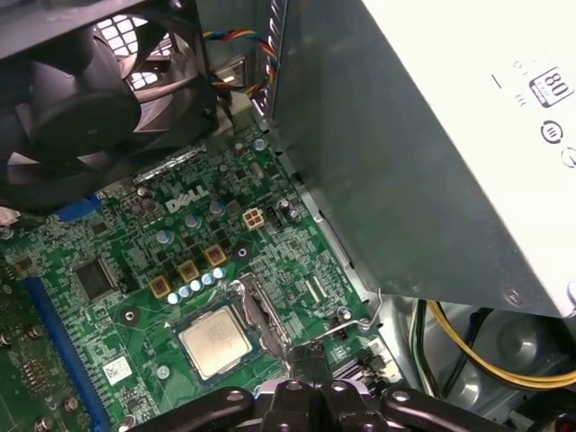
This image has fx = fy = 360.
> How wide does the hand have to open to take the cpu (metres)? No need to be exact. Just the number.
0.03
